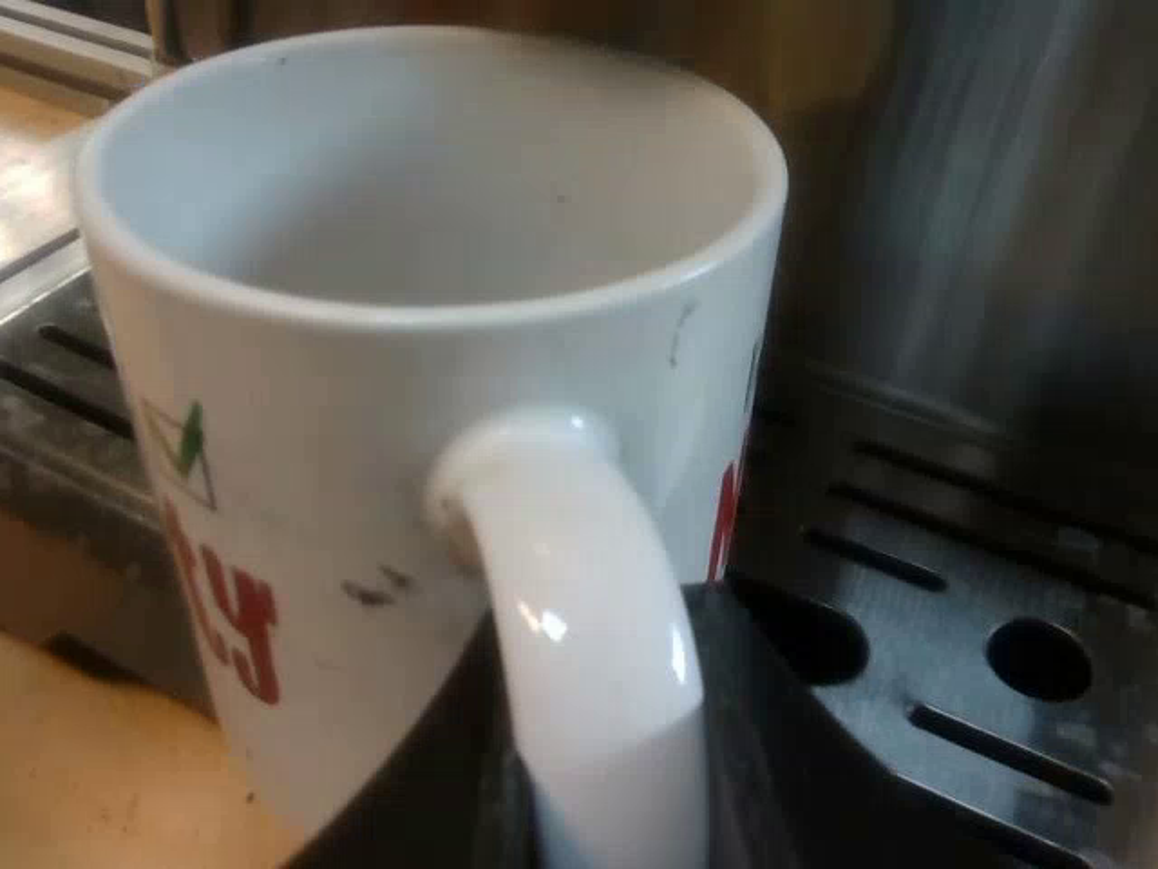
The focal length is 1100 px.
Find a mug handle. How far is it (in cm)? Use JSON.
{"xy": [597, 616], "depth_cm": 9.2}
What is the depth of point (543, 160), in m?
0.183
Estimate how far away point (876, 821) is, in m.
0.073
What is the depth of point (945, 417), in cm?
25.7
